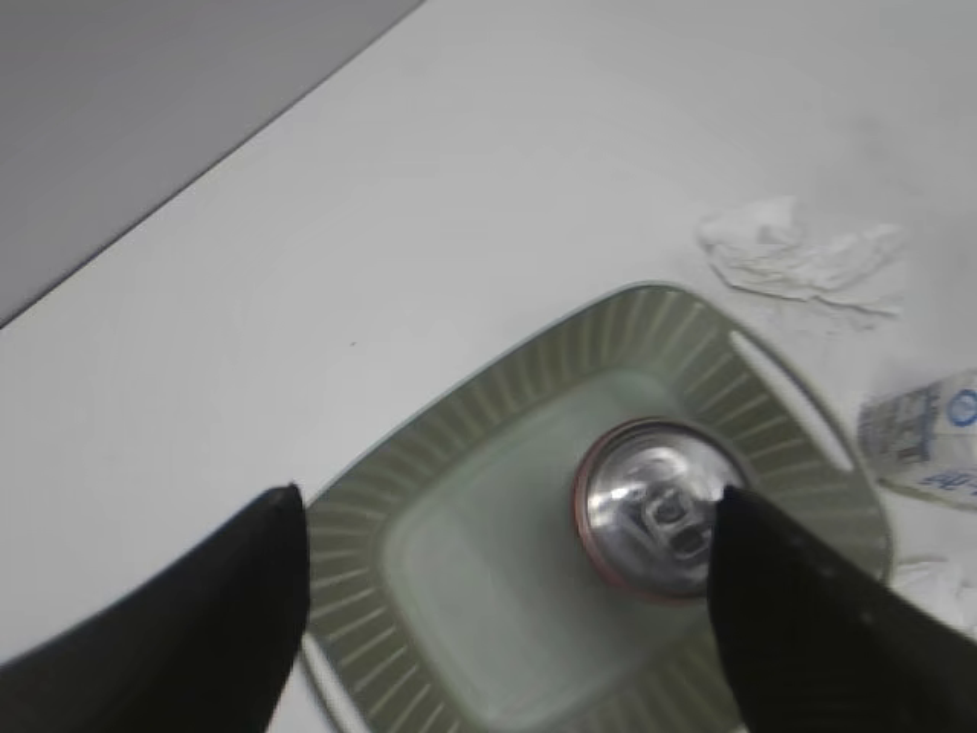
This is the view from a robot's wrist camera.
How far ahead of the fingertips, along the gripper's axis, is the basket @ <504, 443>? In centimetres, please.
22.2 cm
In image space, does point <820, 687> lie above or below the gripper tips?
below
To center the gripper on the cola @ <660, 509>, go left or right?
right
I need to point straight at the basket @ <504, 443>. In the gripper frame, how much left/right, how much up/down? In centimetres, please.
right 0.2 cm; down 9.9 cm
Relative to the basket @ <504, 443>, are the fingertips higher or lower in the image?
lower
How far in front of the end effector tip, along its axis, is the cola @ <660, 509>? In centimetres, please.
14.3 cm
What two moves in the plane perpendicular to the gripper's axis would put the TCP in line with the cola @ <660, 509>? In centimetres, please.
right 6.0 cm; down 8.4 cm
